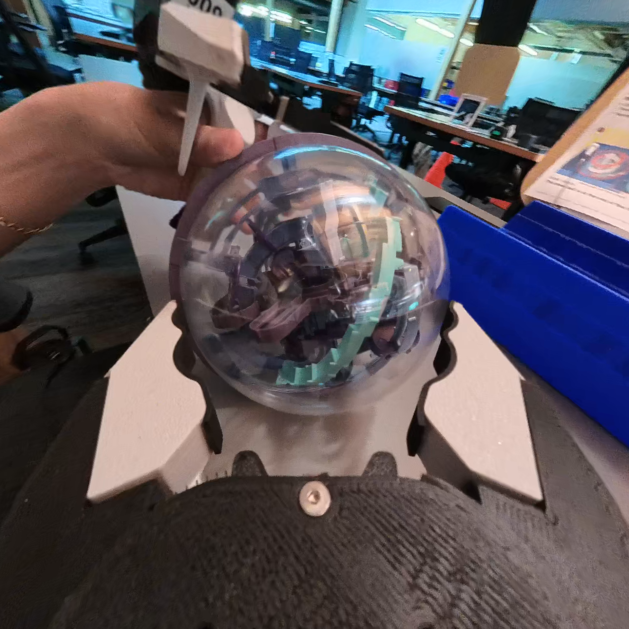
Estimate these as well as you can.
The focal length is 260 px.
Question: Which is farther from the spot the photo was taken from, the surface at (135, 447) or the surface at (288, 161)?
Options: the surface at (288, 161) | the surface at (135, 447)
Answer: the surface at (288, 161)

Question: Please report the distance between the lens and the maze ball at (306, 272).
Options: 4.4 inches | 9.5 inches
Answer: 4.4 inches

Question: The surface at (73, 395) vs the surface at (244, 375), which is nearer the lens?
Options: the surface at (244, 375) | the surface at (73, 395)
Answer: the surface at (244, 375)

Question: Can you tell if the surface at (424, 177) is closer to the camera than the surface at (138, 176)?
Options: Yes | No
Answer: No

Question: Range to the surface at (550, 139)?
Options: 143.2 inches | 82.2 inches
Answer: 82.2 inches

